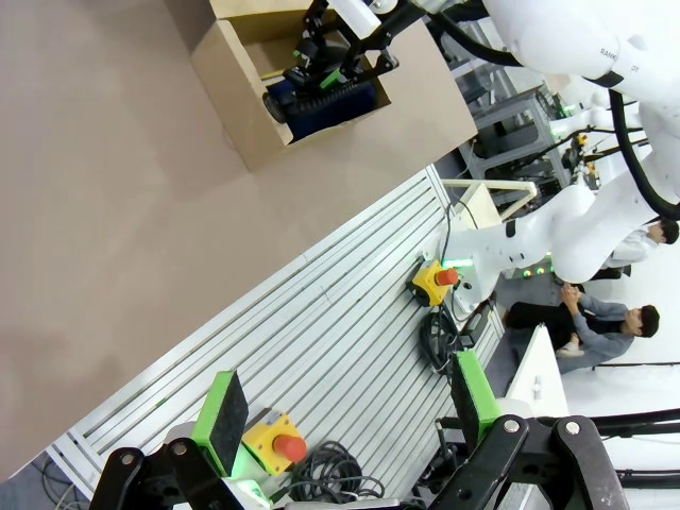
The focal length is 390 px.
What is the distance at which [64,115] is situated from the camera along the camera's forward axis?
32.3 cm

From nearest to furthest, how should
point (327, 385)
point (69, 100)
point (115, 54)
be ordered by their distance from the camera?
point (69, 100)
point (115, 54)
point (327, 385)

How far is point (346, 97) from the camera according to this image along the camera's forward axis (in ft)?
1.707

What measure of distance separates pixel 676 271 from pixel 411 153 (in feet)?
9.736

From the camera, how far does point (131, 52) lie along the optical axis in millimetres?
381

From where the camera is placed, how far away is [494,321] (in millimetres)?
1093

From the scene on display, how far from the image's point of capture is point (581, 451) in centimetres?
7.8

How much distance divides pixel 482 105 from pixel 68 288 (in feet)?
9.530

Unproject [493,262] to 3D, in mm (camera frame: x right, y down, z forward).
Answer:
(357, 5, 860)

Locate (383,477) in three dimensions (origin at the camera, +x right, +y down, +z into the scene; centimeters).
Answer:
(8.9, 46.6, 73.9)

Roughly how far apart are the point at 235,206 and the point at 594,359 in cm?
264.7

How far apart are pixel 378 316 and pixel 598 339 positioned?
211.4cm

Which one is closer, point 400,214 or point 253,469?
point 253,469

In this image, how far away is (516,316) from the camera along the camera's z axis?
248.1cm

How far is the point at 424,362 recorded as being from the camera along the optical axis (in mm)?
865

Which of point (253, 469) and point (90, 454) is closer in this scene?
point (90, 454)

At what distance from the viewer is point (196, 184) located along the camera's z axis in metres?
0.427

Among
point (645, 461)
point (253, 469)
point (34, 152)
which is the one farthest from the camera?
point (645, 461)

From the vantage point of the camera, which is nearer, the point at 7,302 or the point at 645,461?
the point at 7,302

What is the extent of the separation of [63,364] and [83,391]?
1.31 inches

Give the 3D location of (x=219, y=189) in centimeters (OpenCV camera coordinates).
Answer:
(-14.8, -8.6, 44.8)

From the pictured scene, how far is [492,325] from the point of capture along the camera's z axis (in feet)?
3.531

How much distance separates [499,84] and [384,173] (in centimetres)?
331.1
